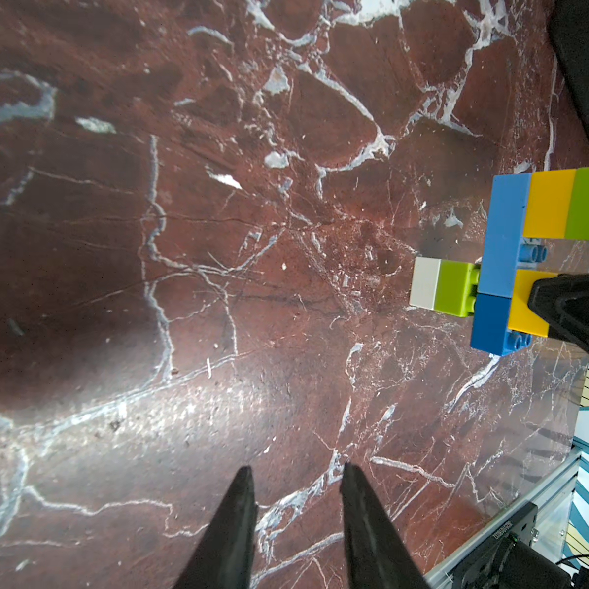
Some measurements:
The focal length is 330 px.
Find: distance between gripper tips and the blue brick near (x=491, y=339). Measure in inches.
That's about 6.3 inches.
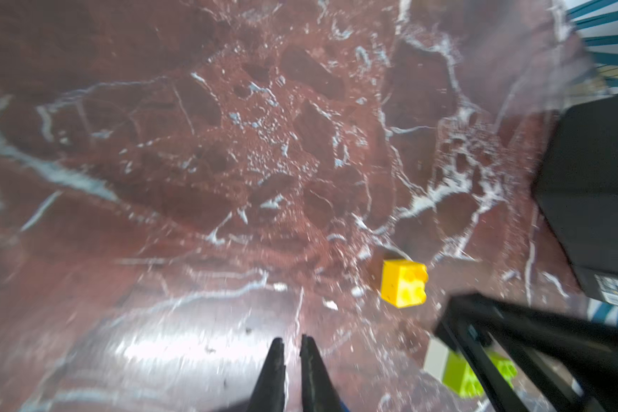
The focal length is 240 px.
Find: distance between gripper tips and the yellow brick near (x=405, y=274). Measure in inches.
That's about 5.5 inches.
